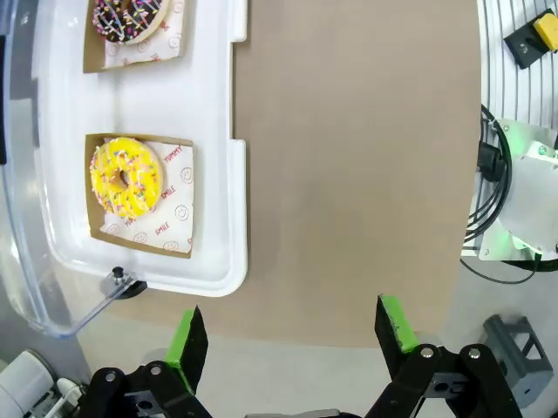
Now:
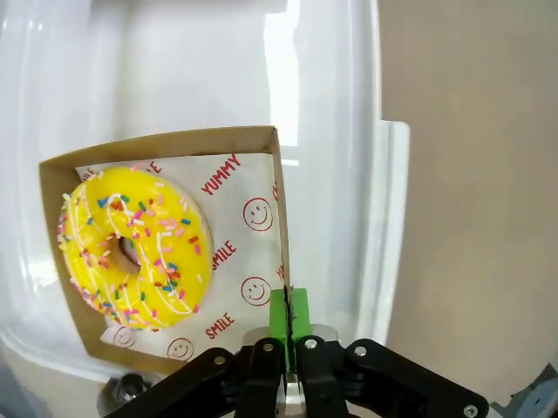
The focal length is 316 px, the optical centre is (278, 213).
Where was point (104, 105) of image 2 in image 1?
[109, 130]
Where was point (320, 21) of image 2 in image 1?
[208, 81]
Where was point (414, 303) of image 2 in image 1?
[275, 246]
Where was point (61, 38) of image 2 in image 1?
[84, 90]
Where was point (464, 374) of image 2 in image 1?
[331, 311]
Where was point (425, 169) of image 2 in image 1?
[274, 163]
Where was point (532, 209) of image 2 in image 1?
[377, 193]
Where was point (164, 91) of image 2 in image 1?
[136, 124]
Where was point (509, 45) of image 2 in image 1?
[357, 69]
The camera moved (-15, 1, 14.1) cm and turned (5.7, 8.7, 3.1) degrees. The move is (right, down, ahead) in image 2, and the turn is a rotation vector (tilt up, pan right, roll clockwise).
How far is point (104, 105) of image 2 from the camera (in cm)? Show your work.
Match in image 1: (109, 130)
Lens distortion: too large to triangulate
Depth: about 16.6 cm
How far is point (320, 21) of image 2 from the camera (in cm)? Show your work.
Match in image 1: (208, 81)
Lens distortion: too large to triangulate
Depth: about 15.9 cm
